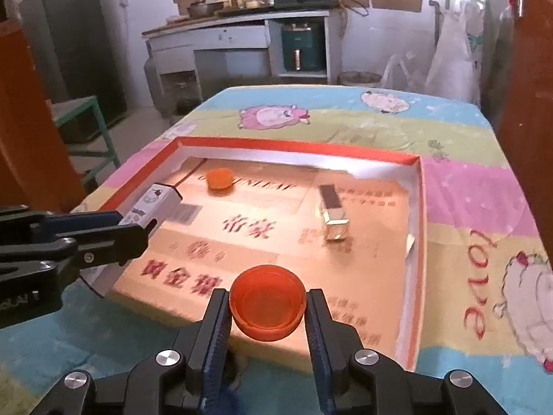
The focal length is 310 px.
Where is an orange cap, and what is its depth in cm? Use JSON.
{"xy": [269, 298], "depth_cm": 11.6}
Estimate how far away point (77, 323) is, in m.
0.221
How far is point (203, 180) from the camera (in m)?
0.358
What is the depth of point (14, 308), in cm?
8.0
